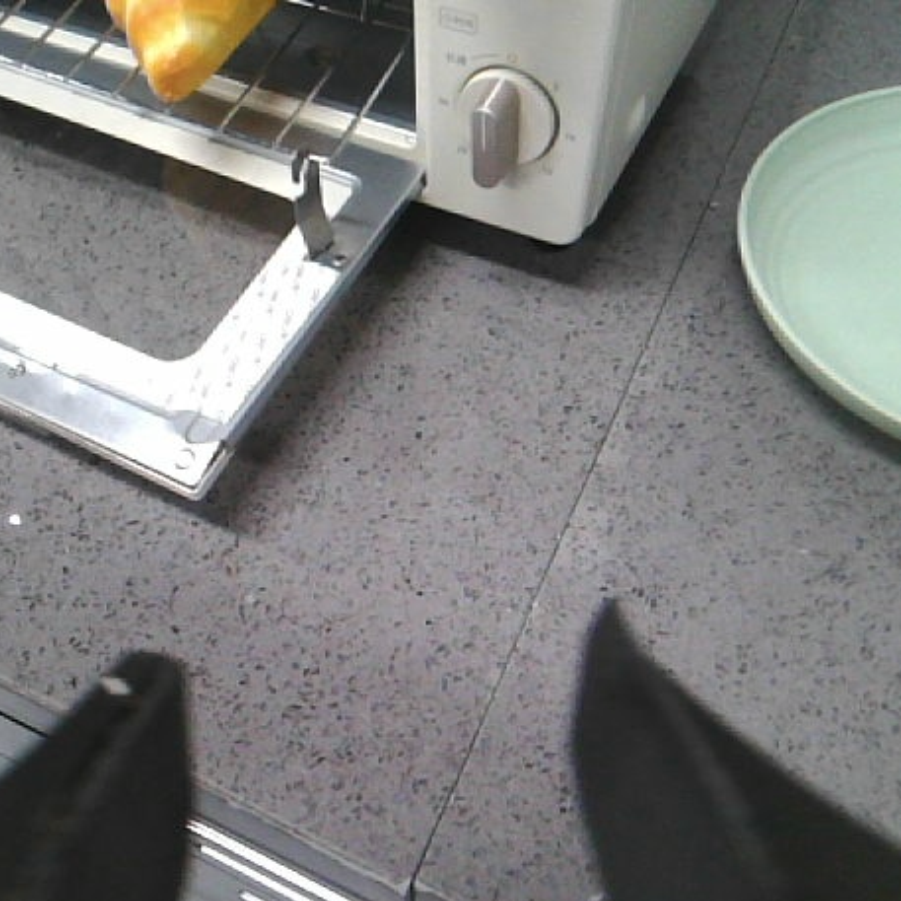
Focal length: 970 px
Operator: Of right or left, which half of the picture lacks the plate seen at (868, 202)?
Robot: left
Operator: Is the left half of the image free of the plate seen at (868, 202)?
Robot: yes
